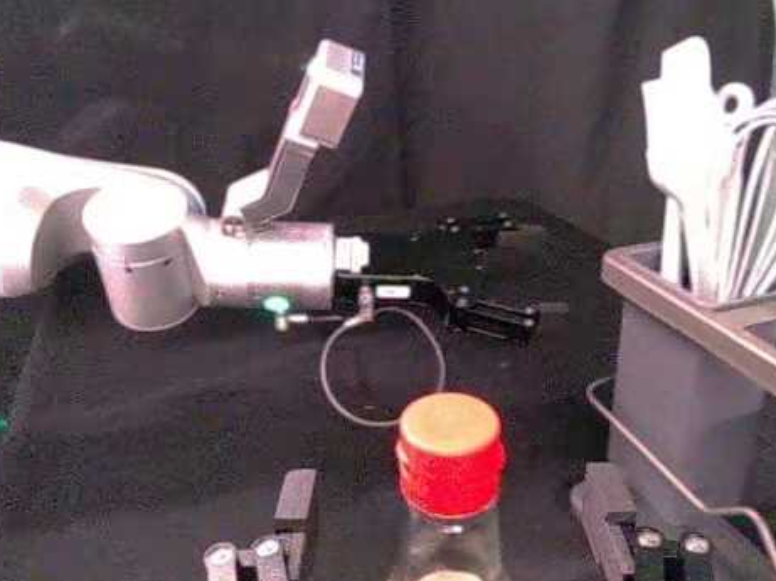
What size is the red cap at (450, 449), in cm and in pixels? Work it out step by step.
Actual size ≈ 3.5 cm
Endpoints: (450, 393), (450, 517)
Size in the image = 517 − 393 = 124 px
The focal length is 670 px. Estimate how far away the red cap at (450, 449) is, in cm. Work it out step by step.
Distance = focal length × actual size / size in the image = 670 × 3.5 / 124 = 18.9 cm
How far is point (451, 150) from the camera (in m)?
0.892
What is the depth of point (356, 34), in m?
0.780
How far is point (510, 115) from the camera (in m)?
0.886
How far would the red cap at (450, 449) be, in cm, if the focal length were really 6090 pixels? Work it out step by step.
Distance = focal length × actual size / size in the image = 6090 × 3.5 / 124 = 171.9 cm
